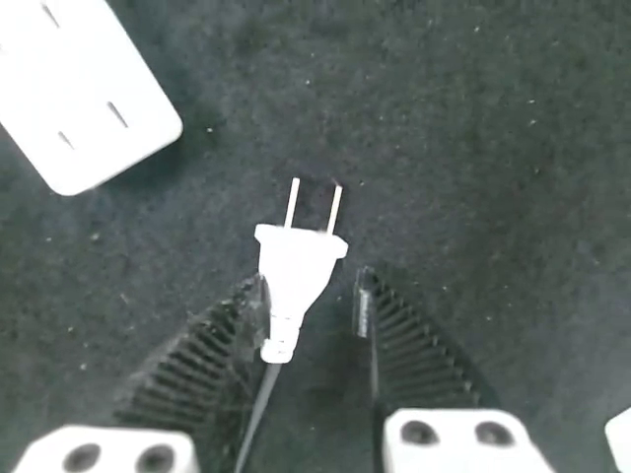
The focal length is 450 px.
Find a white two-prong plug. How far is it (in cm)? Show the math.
Position in the image: (300, 262)
Edge pixels: (258, 272), (333, 268)
Size in the image = sqrt((333 - 258)^2 + (272 - 268)^2) = 75 px
Real size: about 2.0 cm
Depth = focal length * real size / size in the image = 450 * 2.0 / 75 = 12.0 cm
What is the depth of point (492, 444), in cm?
7.3
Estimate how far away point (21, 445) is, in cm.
12.6
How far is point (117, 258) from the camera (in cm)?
11.8
